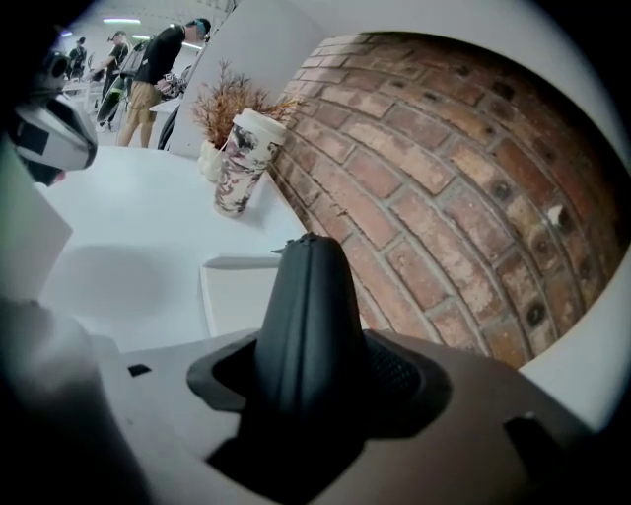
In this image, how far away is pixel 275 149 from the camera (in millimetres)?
210

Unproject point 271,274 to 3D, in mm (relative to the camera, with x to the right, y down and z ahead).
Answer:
(-47, 22, 149)

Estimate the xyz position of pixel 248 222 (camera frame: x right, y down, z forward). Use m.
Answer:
(-0.140, -0.064, 0.288)

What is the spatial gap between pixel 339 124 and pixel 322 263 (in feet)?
1.096

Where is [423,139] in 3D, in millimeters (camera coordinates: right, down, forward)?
(168, -179, 169)

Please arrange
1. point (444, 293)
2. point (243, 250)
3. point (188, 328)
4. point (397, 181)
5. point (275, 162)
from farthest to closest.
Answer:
point (275, 162) > point (243, 250) > point (397, 181) > point (444, 293) > point (188, 328)

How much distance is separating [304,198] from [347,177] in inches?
4.69

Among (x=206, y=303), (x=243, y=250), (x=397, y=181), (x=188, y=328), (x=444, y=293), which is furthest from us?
(x=243, y=250)

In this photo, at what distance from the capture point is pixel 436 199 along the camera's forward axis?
0.173m

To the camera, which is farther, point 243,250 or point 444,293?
point 243,250

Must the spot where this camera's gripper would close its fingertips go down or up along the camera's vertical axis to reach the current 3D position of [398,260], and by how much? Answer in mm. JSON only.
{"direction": "up", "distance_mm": 41}

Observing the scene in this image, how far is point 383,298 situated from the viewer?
23.4 centimetres

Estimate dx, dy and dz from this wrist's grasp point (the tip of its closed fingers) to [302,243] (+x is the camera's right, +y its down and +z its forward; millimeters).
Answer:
(-4, -61, 8)

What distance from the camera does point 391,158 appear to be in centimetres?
20.8

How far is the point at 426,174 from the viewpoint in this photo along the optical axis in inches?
6.96

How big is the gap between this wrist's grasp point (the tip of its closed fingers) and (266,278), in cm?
6.3

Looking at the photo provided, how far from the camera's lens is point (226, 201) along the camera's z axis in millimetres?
241

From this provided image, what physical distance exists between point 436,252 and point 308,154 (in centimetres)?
34.4

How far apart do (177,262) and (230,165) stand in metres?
0.167

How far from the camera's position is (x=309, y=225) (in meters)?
0.334

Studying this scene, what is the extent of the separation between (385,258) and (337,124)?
30.4cm

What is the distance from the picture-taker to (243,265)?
0.438 feet

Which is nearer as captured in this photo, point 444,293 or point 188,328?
point 188,328

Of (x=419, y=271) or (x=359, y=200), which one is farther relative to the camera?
(x=359, y=200)

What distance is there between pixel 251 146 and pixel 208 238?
159 mm

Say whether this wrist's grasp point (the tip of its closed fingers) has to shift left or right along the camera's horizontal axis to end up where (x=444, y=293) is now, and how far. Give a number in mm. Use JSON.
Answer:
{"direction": "right", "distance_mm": 190}

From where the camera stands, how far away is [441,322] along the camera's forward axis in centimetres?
17.2
